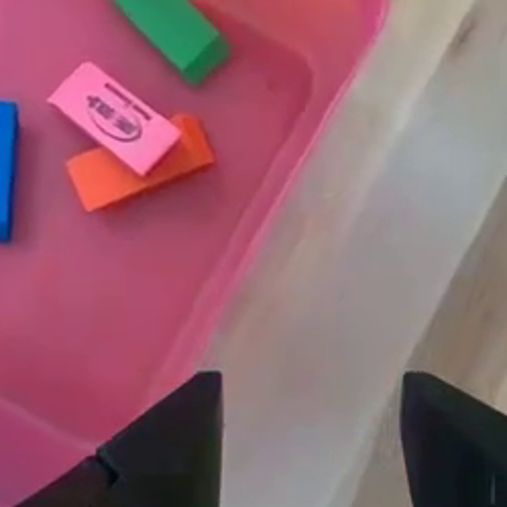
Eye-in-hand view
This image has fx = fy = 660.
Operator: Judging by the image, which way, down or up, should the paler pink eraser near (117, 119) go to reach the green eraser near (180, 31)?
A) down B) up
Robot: B
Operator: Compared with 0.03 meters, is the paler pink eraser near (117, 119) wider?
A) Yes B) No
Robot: B
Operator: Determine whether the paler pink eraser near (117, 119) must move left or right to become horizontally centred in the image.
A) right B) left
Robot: A
